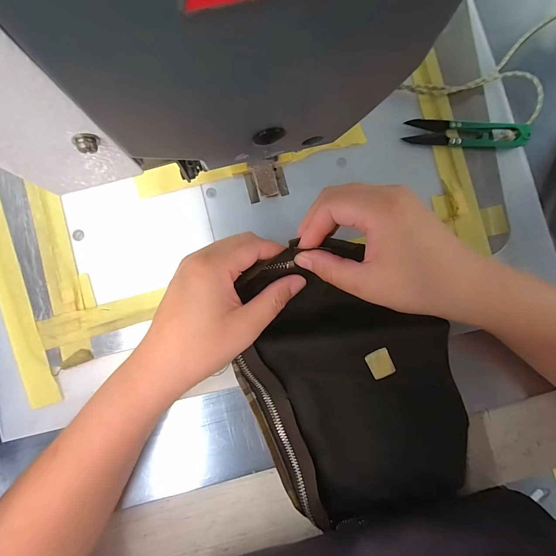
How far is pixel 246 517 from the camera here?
260 millimetres

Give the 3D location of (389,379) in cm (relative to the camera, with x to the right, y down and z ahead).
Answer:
(9.2, 8.4, 25.6)

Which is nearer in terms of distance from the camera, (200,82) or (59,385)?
(200,82)

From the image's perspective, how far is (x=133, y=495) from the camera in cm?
25.6

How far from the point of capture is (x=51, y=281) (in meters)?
0.255

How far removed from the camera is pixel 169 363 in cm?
18.9

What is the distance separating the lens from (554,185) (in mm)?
310

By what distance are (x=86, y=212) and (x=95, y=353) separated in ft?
0.386

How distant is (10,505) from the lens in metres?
0.190

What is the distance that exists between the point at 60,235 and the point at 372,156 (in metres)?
0.275

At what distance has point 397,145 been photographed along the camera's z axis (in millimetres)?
274

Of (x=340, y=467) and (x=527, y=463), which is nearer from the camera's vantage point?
(x=340, y=467)

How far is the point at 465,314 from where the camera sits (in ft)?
0.620

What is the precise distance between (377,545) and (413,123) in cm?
31.7

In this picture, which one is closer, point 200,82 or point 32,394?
point 200,82

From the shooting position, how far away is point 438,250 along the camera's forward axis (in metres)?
0.178

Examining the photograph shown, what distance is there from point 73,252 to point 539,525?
393 mm

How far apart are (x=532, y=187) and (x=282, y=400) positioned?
285mm

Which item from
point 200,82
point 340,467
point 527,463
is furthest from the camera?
point 527,463

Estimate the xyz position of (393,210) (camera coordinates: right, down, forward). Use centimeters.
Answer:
(6.5, -3.8, 17.5)

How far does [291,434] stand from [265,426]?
0.022m

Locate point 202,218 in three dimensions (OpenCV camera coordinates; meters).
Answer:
(-0.065, -0.051, 0.267)

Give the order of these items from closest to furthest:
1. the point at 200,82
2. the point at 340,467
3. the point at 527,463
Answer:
the point at 200,82, the point at 340,467, the point at 527,463
